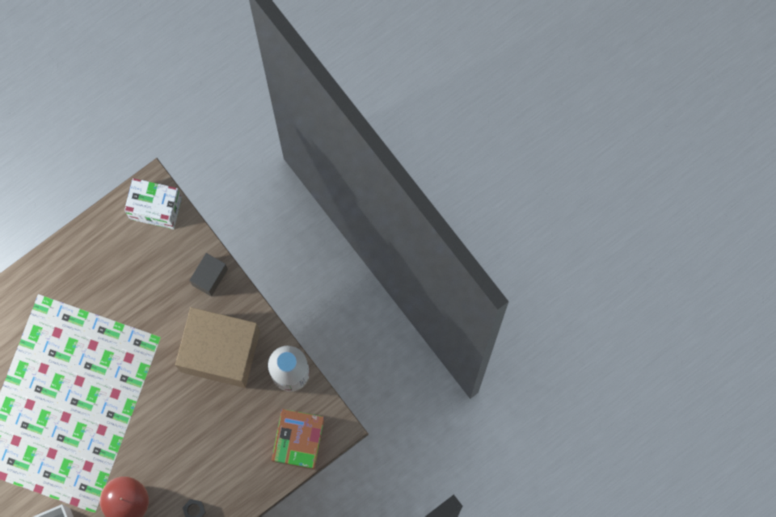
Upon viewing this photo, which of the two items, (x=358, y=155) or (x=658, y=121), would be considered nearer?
(x=358, y=155)

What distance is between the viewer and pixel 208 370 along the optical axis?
3431 millimetres

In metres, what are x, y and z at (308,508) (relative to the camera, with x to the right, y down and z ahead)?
(-0.149, 0.469, 4.142)

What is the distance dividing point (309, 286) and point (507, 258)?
38.1 cm

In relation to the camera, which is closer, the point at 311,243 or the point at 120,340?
the point at 120,340

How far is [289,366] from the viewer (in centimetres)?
338.8

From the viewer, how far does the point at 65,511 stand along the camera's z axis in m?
3.403

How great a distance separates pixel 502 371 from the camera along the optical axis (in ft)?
13.738

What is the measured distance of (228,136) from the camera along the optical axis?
168.05 inches

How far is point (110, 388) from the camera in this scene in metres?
3.521

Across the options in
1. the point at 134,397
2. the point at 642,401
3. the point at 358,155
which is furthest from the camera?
the point at 642,401

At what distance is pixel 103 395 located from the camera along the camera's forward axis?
3.519 m

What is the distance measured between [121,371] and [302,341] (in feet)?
2.370

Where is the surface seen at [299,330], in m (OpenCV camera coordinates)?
(-0.168, 0.138, 4.202)

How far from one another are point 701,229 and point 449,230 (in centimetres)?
123.4

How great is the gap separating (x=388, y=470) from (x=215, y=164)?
0.677 meters

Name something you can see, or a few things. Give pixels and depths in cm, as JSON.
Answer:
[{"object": "box", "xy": [297, 439], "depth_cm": 347.7}, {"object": "block", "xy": [208, 275], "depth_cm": 350.0}]

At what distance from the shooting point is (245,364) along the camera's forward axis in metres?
3.433
